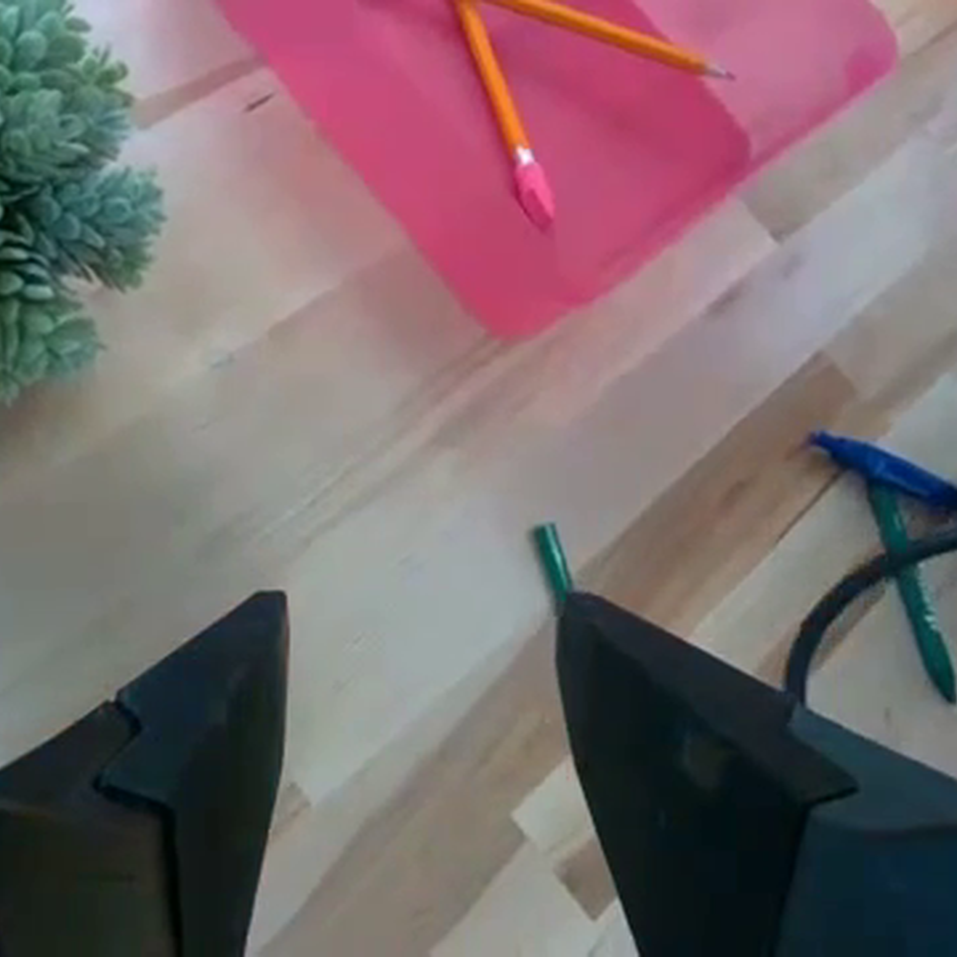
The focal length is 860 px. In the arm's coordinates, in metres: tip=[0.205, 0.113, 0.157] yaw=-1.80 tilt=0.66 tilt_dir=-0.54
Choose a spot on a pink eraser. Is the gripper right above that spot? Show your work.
Pink eraser: pixel (527, 174)
Where the gripper would land: (268, 694)
Error right in the image ≈ 0.096 m
Error up in the image ≈ 0.198 m
Image right, in the arm's axes = (cos(yaw), sin(yaw)) = (cos(-1.80), sin(-1.80)) = (-0.227, -0.974)
Image up, in the arm's axes = (-sin(yaw), cos(yaw)) = (0.974, -0.227)
Move = error right × image right + error up × image up = 0.096 × (-0.227, -0.974) + 0.198 × (0.974, -0.227) = (0.171, -0.138) m
New position = tip + move = (0.205, 0.113) + (0.171, -0.138) = (0.376, -0.025) m
Distance to move = √(0.171² + (-0.138)²) = 0.220 m
Lined up (within 0.02 m)? 0.220 ≥ 0.02, so no
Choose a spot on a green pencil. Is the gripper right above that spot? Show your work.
Green pencil: pixel (889, 514)
Where the gripper would land: (268, 694)
Error right in the image ≈ 0.249 m
Error up in the image ≈ 0.070 m
Image right, in the arm's axes = (cos(yaw), sin(yaw)) = (cos(-1.80), sin(-1.80)) = (-0.227, -0.974)
Image up, in the arm's axes = (-sin(yaw), cos(yaw)) = (0.974, -0.227)
Move = error right × image right + error up × image up = 0.249 × (-0.227, -0.974) + 0.070 × (0.974, -0.227) = (0.012, -0.258) m
New position = tip + move = (0.205, 0.113) + (0.012, -0.258) = (0.217, -0.145) m
Distance to move = √(0.012² + (-0.258)²) = 0.258 m
Lined up (within 0.02 m)? 0.258 ≥ 0.02, so no
